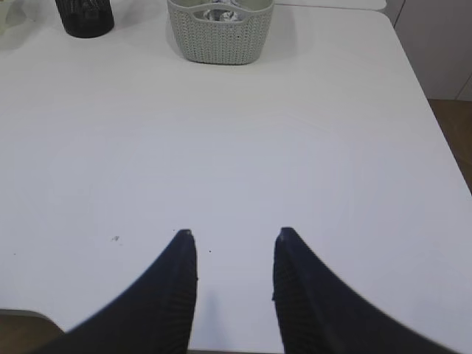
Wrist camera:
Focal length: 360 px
- Can you tell how far the basket near (205, 40) is from the camera?
- The basket near (205, 40) sits 51.2cm from the camera.
- What horizontal-and-vertical displacement aligns the gripper with the basket near (205, 40)?
- The end effector points straight at the basket near (205, 40) after shifting 3.2cm left and 1.8cm up.
